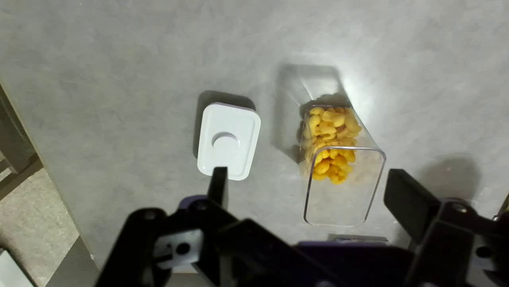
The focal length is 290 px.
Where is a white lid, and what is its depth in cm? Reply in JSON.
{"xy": [230, 122], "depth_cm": 53.0}
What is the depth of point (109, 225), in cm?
74.0
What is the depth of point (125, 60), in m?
0.506
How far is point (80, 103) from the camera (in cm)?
55.6
